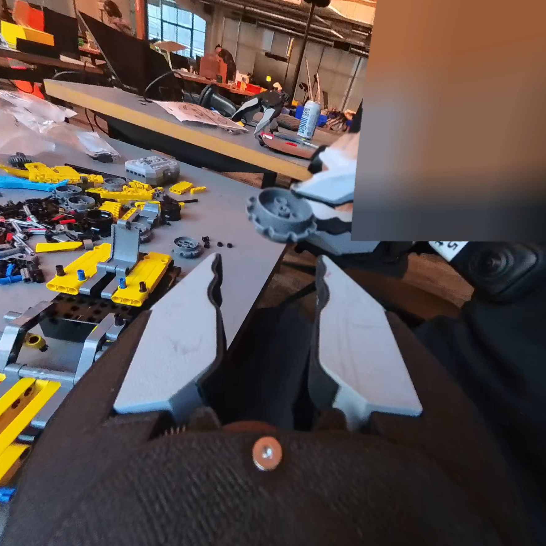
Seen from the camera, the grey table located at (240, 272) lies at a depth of 13 inches.
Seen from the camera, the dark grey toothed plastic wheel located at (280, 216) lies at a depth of 5 inches.
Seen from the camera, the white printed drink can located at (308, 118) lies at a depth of 38 inches.
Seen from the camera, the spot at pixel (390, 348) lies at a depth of 3 inches.
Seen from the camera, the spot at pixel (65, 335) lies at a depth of 7 inches.
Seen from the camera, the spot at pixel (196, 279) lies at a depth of 4 inches.
